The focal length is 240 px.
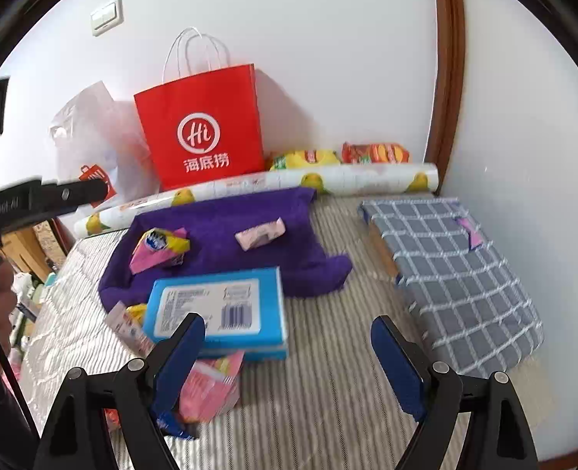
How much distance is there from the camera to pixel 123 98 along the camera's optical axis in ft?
1.30

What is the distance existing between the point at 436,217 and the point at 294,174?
27.4 centimetres

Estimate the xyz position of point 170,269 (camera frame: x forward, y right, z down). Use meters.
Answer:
(0.339, -0.187, 0.052)

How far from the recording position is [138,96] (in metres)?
0.32

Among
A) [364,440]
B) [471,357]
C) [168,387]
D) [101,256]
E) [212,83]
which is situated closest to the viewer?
[168,387]

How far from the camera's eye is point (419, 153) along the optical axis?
0.59 metres

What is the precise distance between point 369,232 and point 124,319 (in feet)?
1.22

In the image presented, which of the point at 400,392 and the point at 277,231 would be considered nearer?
the point at 400,392

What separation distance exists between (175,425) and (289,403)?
4.64 inches

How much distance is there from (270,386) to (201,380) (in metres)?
0.08

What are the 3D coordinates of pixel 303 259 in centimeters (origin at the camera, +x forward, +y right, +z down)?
(31.7, 1.9, 3.3)

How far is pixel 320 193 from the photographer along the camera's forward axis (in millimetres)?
453

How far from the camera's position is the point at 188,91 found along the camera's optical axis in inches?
13.45

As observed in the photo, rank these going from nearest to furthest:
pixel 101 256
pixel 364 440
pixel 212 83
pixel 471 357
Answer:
pixel 364 440 → pixel 471 357 → pixel 212 83 → pixel 101 256

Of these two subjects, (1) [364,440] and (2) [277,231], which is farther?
(2) [277,231]

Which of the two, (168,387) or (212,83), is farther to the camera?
(212,83)

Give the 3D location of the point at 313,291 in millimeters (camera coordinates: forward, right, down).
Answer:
(290, 31, 70)

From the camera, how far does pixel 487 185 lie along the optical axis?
40.4 cm

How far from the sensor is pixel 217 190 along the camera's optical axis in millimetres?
428

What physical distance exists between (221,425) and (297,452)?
0.269 feet

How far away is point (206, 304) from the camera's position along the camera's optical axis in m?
0.23

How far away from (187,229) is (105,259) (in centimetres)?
19.8

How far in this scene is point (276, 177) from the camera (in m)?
0.44
